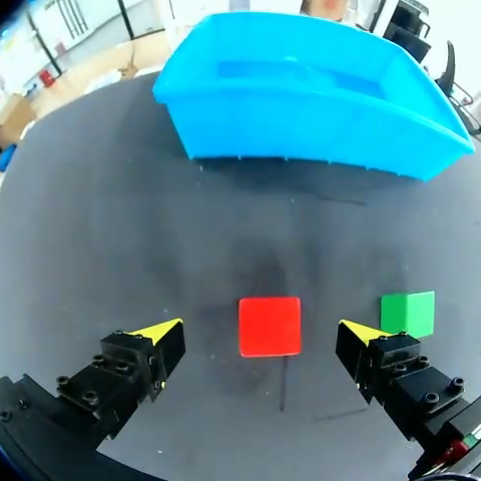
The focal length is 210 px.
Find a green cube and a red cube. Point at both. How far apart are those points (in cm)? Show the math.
Green cube: pixel (409, 314), depth ≈ 10.0 cm
Red cube: pixel (271, 325), depth ≈ 9.6 cm
Gap in the image plane ≈ 8.6 cm
Depth gap = 10.0 - 9.6 = 0.4 cm
Straight-line distance = √(gap in the image plane² + depth gap²) = √(8.6² + 0.4²) = 8.6 cm
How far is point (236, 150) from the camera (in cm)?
14.0
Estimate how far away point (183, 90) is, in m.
0.080
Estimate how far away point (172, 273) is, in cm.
12.7
